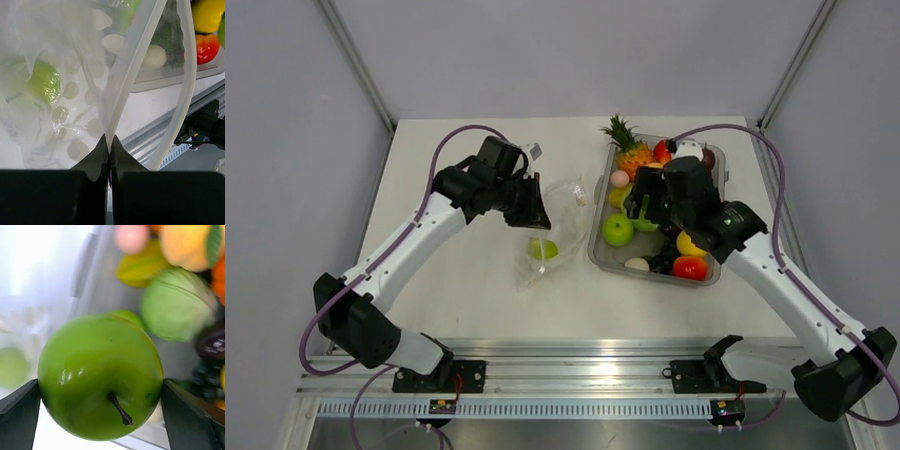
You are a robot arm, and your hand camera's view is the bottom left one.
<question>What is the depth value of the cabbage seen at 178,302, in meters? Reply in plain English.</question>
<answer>The cabbage seen at 178,302 sits 0.279 m from the camera.</answer>
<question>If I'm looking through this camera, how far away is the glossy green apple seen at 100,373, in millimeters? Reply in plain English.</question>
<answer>The estimated depth of the glossy green apple seen at 100,373 from the camera is 112 mm.</answer>
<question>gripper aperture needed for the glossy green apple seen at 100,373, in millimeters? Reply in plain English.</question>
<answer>The glossy green apple seen at 100,373 is roughly 69 mm across.</answer>
